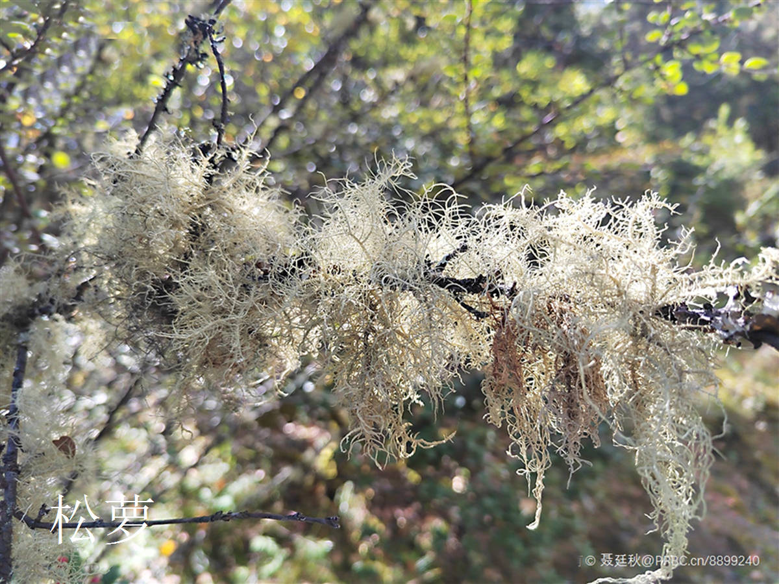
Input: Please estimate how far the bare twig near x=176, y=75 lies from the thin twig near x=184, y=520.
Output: ~0.169 m
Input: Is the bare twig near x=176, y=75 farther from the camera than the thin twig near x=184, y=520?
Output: yes
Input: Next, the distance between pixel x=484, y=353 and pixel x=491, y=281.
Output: ~0.031 m
